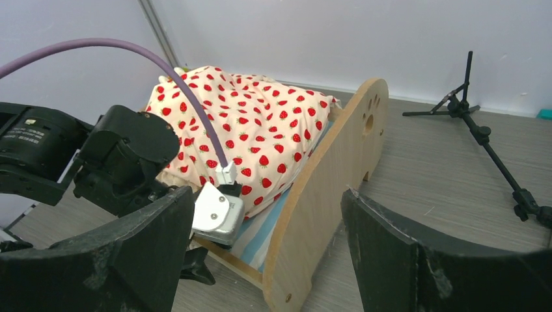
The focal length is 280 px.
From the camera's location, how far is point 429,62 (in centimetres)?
66.0

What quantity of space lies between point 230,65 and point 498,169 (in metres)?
0.81

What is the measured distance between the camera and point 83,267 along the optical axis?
6.2 centimetres

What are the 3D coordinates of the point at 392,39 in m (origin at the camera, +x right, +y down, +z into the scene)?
(0.286, -0.284, 0.664)

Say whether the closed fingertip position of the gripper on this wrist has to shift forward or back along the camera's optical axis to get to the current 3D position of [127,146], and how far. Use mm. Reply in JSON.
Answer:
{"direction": "forward", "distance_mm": 85}

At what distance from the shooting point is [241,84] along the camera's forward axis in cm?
63.4

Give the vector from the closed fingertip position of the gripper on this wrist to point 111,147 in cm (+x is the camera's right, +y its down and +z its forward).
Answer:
(-13.6, -2.9, 9.3)

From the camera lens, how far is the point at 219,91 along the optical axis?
0.55 m

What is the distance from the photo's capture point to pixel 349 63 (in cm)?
76.0

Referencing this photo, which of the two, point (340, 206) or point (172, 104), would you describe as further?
point (172, 104)

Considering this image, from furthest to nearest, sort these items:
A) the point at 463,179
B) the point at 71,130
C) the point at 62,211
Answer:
the point at 62,211 > the point at 463,179 > the point at 71,130

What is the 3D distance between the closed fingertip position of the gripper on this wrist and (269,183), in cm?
29.6

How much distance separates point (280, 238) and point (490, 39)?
0.62 metres

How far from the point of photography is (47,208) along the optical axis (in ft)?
2.29

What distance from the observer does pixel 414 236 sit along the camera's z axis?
0.08m

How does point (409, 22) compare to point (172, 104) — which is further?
point (409, 22)

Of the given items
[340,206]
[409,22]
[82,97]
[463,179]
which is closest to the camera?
[340,206]

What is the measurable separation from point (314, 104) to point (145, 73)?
0.73m

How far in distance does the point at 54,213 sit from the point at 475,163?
0.96 m

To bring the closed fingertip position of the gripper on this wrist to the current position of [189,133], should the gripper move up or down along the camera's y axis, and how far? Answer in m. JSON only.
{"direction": "up", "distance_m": 0.061}

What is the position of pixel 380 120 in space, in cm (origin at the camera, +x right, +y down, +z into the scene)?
(18.5, -6.7, 48.3)

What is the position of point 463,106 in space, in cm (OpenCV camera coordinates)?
(41.0, -11.3, 60.0)

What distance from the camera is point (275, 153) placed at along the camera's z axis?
456 mm

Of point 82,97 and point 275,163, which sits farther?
point 82,97

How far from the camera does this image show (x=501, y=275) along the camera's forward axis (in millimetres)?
49

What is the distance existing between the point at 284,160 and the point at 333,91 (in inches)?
16.72

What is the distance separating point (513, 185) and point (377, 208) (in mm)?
542
